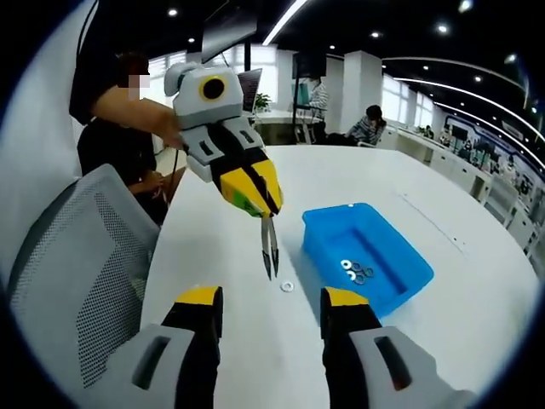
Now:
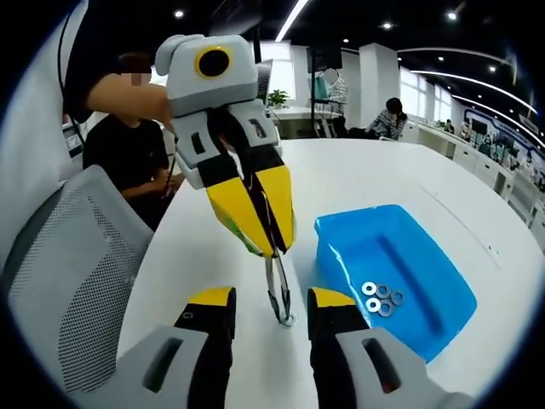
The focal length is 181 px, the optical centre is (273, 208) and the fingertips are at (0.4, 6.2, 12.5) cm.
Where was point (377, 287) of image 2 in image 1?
[352, 263]
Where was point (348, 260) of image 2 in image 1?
[329, 244]
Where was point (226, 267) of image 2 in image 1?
[220, 255]
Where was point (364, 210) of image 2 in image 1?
[340, 206]
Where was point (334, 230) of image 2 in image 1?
[317, 221]
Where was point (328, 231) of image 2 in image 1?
[312, 221]
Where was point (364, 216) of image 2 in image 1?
[341, 212]
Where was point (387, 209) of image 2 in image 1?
[359, 207]
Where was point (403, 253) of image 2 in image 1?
[373, 241]
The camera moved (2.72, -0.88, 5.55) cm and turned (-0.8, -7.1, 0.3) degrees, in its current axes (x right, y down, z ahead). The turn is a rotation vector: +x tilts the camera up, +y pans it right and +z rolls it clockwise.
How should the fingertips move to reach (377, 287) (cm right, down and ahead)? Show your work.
Match in image 1: (352, 263)
Lens distortion: too large to triangulate
Depth by eye ~ 15.0 cm
Right of the camera ~ 10.7 cm
Down from the camera ~ 8.2 cm
From the fingertips = (right, down, depth) - fingertips = (10.7, 8.2, 15.0) - (0.4, 6.2, 12.5) = (10.3, 2.0, 2.5) cm
Between the fingers? no
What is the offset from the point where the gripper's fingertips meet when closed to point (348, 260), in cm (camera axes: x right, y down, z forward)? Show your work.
Match in image 1: (329, 244)
Lens distortion: too large to triangulate
Depth by eye ~ 19.0 cm
Right of the camera ~ 8.7 cm
Down from the camera ~ 6.0 cm
From the fingertips = (right, down, depth) - fingertips = (8.7, 6.0, 19.0) - (0.4, 6.2, 12.5) = (8.3, -0.2, 6.5) cm
Between the fingers? no
